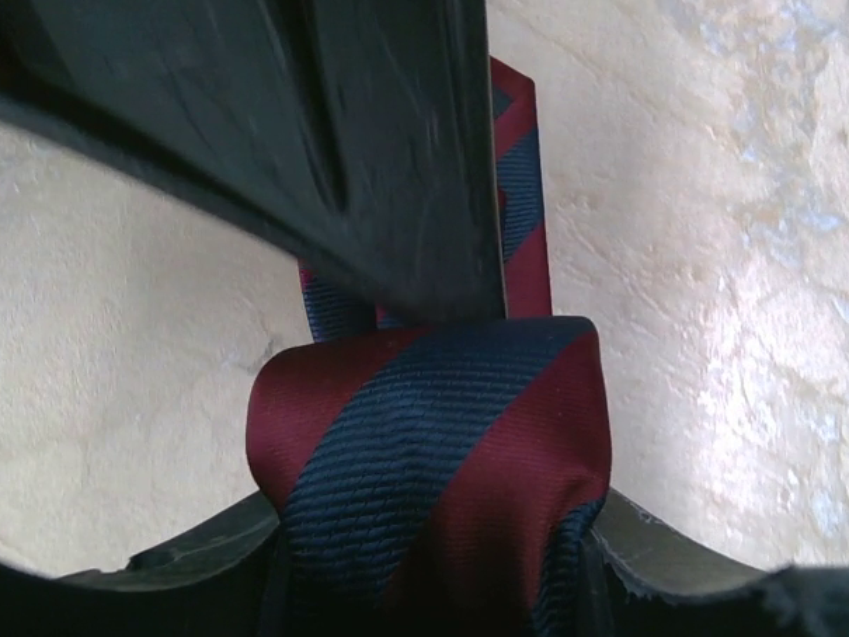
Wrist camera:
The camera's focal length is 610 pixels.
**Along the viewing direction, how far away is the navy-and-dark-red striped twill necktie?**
~8.7 cm

